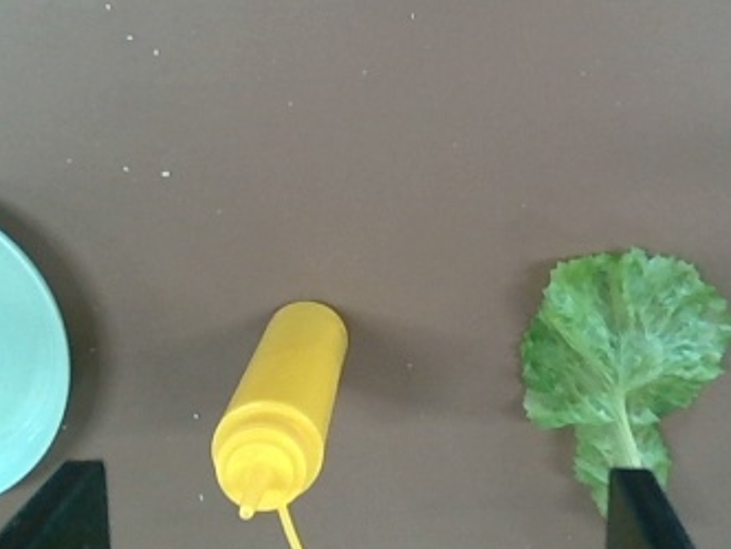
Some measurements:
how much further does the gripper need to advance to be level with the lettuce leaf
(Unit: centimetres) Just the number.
29.6
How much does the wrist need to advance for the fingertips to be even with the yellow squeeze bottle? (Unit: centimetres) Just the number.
17.6
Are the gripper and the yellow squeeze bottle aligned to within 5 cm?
nope
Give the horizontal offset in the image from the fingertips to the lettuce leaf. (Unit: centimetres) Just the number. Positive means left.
-12.7
